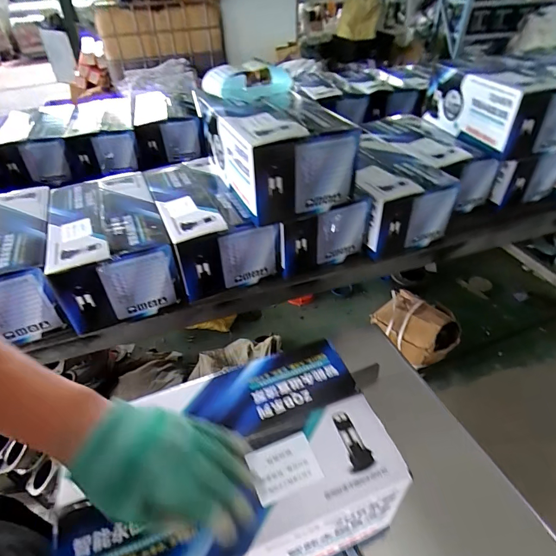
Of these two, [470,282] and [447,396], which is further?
[470,282]

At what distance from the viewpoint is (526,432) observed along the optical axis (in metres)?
1.365

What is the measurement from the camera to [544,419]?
4.575ft

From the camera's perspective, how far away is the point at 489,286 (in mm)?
2052

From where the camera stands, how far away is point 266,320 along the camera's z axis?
6.468 ft

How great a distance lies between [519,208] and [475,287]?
96.0 centimetres

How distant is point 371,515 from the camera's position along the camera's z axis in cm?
46.1

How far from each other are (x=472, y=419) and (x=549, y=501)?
0.311m

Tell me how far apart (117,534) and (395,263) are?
829 mm

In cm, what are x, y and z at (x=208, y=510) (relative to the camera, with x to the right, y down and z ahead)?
(-5.9, 19.8, 31.9)

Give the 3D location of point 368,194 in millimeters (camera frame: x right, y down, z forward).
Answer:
(221, -203, 909)

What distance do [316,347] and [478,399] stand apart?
3.891ft

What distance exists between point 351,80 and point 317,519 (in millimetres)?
2120

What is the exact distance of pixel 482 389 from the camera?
1494 millimetres

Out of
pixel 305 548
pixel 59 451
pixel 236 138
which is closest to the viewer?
pixel 59 451

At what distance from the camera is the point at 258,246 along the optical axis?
0.840 m

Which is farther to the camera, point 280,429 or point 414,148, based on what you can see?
point 414,148

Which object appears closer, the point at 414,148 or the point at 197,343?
the point at 414,148

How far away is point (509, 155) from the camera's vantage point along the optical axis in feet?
3.380

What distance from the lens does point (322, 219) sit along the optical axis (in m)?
0.849

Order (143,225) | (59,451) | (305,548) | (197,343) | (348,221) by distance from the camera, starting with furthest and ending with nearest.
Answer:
(197,343) > (348,221) > (143,225) > (305,548) > (59,451)

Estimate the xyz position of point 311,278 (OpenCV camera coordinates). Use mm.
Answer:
(83, 2, 930)

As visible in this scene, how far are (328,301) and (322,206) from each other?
1.159 metres
